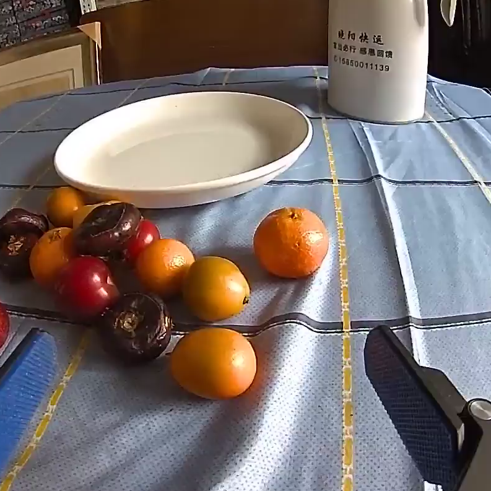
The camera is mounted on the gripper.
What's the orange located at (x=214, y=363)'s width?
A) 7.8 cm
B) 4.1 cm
B
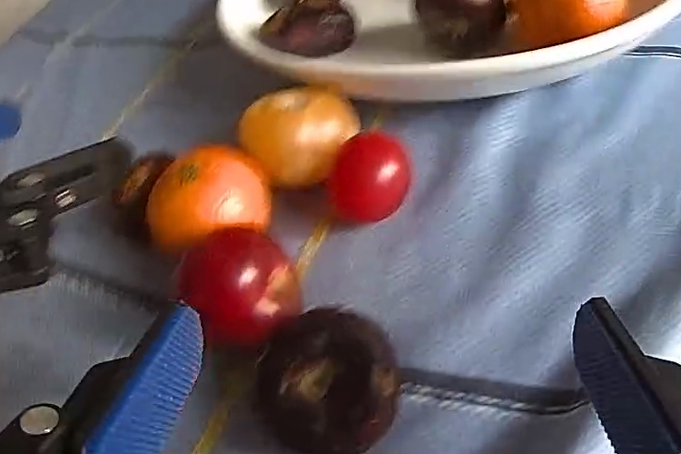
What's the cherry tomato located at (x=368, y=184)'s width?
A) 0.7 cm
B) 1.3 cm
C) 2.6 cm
C
